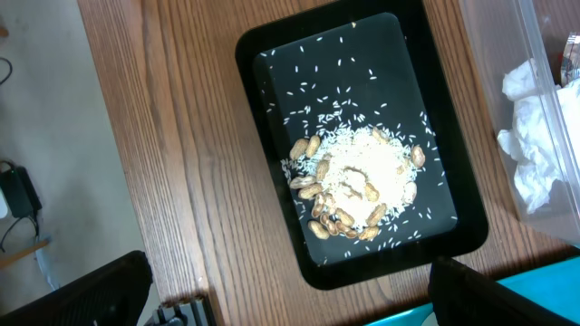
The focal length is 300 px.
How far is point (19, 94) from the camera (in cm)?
120.4
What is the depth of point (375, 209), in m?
0.31
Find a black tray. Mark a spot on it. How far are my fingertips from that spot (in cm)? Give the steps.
Where the fingertips would meet: at (287, 267), depth ≈ 9.5 cm
Black tray: at (393, 33), depth ≈ 31.6 cm
Forward = object depth - fingertip depth = 31.6 - 9.5 = 22.1 cm
Right of the fingertips ≈ 11.2 cm
Down from the fingertips ≈ -17.5 cm
Distance = √(forward² + right² + down²) = √(22.1² + 11.2² + (-17.5)²) = 30.3 cm
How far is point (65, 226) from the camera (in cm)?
120.7
